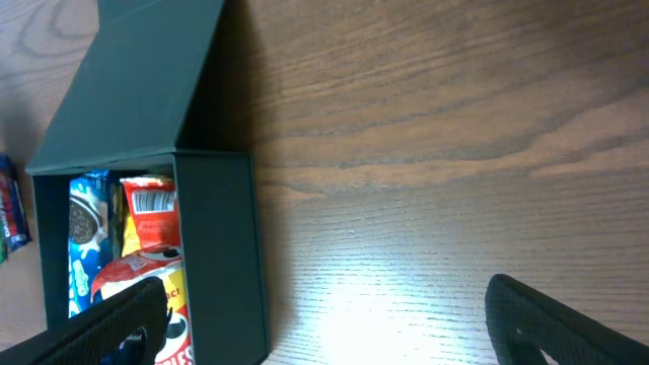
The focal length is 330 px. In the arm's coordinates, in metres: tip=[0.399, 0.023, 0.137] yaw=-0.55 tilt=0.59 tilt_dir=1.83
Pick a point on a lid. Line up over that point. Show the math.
Lid: pixel (118, 120)
Spot straight below the gripper: (415, 225)
Offset right in the image ≈ -0.224 m
Offset up in the image ≈ 0.078 m
Image right, in the arm's axes = (cos(yaw), sin(yaw)) = (cos(-0.55), sin(-0.55)) = (0.853, -0.523)
Image up, in the arm's axes = (-sin(yaw), cos(yaw)) = (0.523, 0.853)
Move = offset right × image right + offset up × image up = -0.224 × (0.853, -0.523) + 0.078 × (0.523, 0.853) = (-0.150, 0.184) m
Target = tip + move = (0.399, 0.023) + (-0.150, 0.184) = (0.249, 0.207) m
Distance to move = √((-0.150)² + 0.184²) = 0.237 m
Lined up before moving (within 0.02 m)? 0.237 ≥ 0.02, so no
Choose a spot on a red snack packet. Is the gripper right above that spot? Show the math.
Red snack packet: pixel (149, 191)
Spot straight below the gripper: (415, 225)
Offset right in the image ≈ -0.215 m
Offset up in the image ≈ 0.020 m
Image right, in the arm's axes = (cos(yaw), sin(yaw)) = (cos(-0.55), sin(-0.55)) = (0.853, -0.523)
Image up, in the arm's axes = (-sin(yaw), cos(yaw)) = (0.523, 0.853)
Move = offset right × image right + offset up × image up = -0.215 × (0.853, -0.523) + 0.020 × (0.523, 0.853) = (-0.173, 0.130) m
Target = tip + move = (0.399, 0.023) + (-0.173, 0.130) = (0.226, 0.153) m
Distance to move = √((-0.173)² + 0.130²) = 0.216 m
Lined up (within 0.02 m)? 0.216 ≥ 0.02, so no
